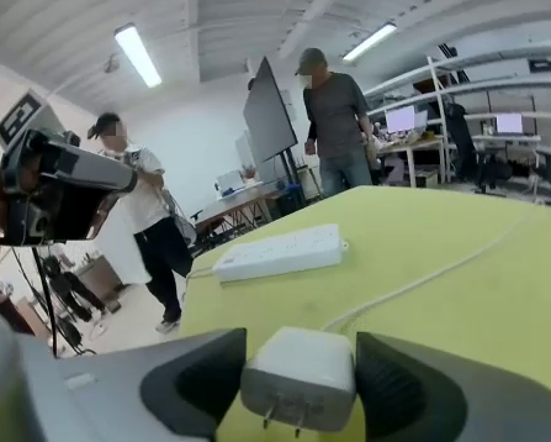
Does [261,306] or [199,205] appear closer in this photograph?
[261,306]

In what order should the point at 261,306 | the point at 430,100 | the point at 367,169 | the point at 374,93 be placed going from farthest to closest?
the point at 374,93 > the point at 430,100 > the point at 367,169 > the point at 261,306

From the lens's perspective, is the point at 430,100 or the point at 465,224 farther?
the point at 430,100

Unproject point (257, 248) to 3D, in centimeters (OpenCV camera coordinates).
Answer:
(-3.3, 4.8, 32.1)

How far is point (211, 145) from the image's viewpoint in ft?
9.87

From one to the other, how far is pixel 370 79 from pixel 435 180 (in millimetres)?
3044

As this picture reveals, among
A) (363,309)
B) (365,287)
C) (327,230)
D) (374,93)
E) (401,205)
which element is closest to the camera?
(363,309)

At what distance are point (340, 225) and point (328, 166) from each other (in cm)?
126.4

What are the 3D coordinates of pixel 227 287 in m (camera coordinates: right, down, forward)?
(-0.081, 0.107, 0.293)

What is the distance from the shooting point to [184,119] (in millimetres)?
2825

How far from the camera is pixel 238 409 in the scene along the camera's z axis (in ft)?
0.35

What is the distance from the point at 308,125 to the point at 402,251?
11.811ft

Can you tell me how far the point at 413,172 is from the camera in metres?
1.93

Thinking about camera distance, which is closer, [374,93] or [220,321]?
[220,321]

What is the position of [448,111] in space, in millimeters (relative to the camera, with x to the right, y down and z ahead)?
(1646, -1155, 1255)

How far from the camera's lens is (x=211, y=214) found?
131.4 cm

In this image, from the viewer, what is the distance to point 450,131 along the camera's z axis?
1260 millimetres

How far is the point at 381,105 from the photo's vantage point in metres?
3.49

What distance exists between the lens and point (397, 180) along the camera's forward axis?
7.249ft

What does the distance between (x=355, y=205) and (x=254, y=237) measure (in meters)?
0.27

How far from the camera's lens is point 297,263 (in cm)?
25.3

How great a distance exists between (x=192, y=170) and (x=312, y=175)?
6.588 feet

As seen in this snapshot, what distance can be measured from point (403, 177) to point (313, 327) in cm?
276.7
